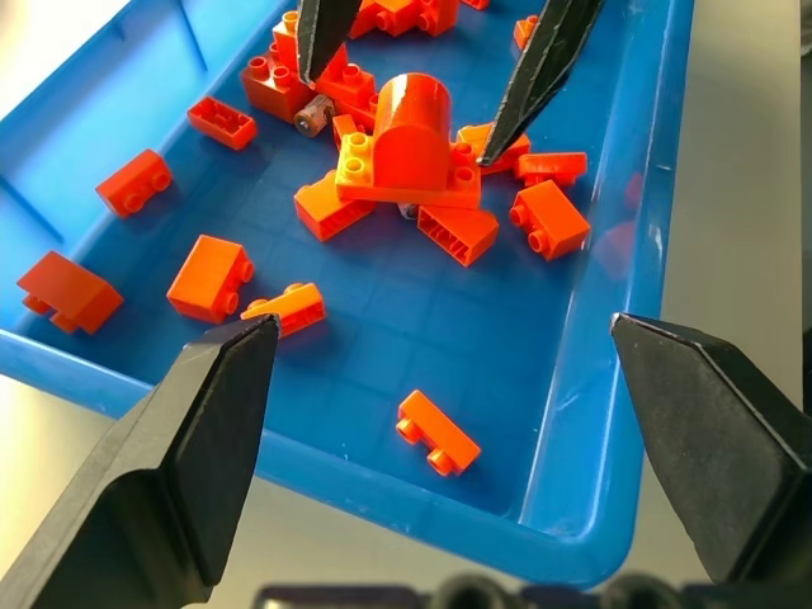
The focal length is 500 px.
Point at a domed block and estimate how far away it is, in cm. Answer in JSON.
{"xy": [414, 121], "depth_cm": 17.1}
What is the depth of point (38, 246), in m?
0.184
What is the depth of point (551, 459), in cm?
16.2
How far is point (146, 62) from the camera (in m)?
0.209
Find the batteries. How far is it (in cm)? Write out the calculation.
Pixel: (312, 116)
Endpoints: (300, 131), (331, 100)
Size in pixels = √((331 − 300)² + (131 − 100)²) = 44 px
True size ≈ 2.1 cm
Distance = focal length × true size ÷ size in pixels = 500 × 2.1 ÷ 44 = 23.9 cm
